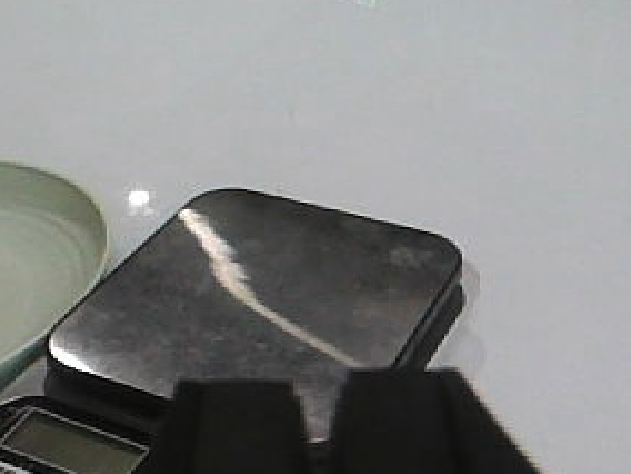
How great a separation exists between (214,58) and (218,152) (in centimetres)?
13.8

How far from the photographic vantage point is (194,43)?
0.78 m

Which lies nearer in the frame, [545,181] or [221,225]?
[221,225]

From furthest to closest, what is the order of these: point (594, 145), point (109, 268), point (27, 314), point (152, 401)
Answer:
point (594, 145)
point (109, 268)
point (27, 314)
point (152, 401)

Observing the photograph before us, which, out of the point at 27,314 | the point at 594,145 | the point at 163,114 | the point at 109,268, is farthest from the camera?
the point at 163,114

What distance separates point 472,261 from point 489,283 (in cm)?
2.0

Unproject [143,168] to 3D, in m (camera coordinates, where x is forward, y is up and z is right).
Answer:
(0.631, 0.040, -0.100)

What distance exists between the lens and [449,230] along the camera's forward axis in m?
0.56

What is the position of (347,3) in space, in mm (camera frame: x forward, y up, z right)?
(837, 181, 25)

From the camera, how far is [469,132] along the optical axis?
654 mm

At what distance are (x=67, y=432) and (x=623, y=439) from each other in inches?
8.42

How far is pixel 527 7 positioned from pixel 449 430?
2.456 feet

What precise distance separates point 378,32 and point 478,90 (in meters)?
0.12

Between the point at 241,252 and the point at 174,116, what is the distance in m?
0.22

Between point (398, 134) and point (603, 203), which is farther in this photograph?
point (398, 134)

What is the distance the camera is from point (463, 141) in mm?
646

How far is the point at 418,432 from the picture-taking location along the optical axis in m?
0.10

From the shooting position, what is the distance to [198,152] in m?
0.64

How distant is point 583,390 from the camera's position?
462 millimetres

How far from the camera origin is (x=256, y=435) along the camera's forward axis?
0.344ft

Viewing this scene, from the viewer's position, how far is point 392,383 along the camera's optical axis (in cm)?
11.4

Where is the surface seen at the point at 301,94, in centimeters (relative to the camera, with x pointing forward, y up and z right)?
(70.6, 9.2, -0.9)

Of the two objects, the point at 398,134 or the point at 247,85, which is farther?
the point at 247,85
